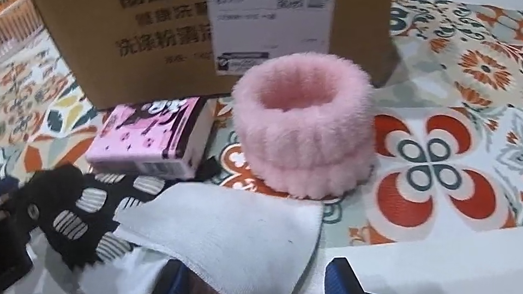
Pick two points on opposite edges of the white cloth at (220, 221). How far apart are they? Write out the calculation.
Physical size ≈ 8.1 cm
Endpoints: (169, 188), (302, 273)
Size in the image = √((302 − 169)² + (273 − 188)²) = 158 px
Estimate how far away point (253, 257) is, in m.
0.147
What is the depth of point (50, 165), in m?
0.232
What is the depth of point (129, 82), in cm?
22.9
